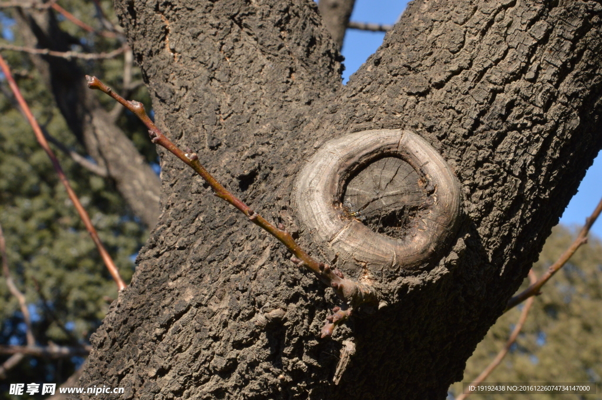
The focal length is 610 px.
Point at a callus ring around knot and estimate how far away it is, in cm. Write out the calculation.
Location: (353, 230)
Edges: (296, 182), (457, 221)
Apparent size = sqrt((457 - 296)^2 + (221 - 182)^2) = 166 px
Real size: about 8.0 cm
Depth = focal length * real size / apparent size = 610 * 8.0 / 166 = 29.4 cm
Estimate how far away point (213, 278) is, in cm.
32.5
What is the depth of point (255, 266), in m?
0.312
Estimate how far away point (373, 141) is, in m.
0.303
